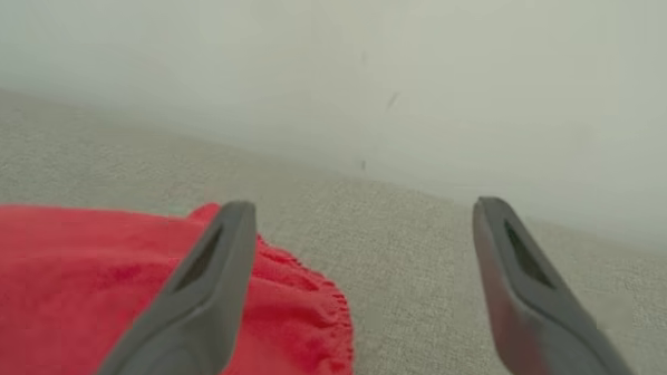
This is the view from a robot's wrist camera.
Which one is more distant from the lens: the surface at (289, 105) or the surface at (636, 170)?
The surface at (289, 105).
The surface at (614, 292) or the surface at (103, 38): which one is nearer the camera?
The surface at (614, 292).
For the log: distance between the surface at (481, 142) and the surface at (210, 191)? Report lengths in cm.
27.8cm.
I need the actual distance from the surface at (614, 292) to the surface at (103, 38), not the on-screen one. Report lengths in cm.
56.5cm.
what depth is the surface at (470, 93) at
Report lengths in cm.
49.9cm.
